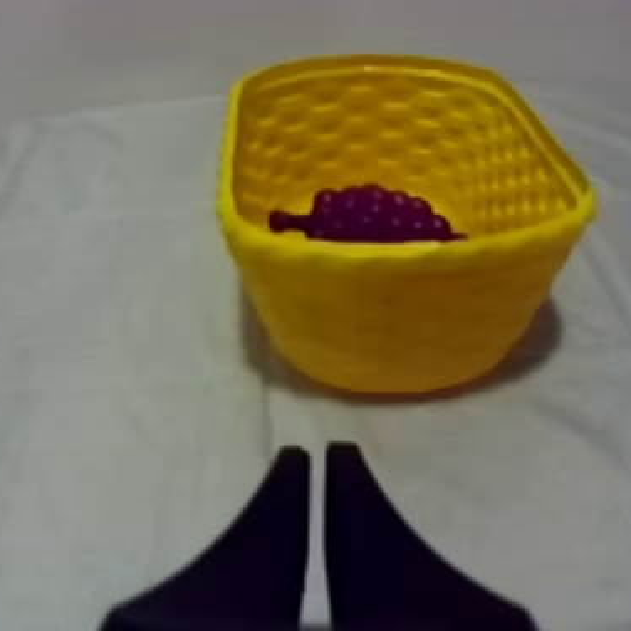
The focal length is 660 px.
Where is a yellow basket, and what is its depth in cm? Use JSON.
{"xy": [391, 316], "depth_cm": 28.5}
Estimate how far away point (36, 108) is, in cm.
60.1
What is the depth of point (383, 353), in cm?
30.7
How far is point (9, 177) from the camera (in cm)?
53.1
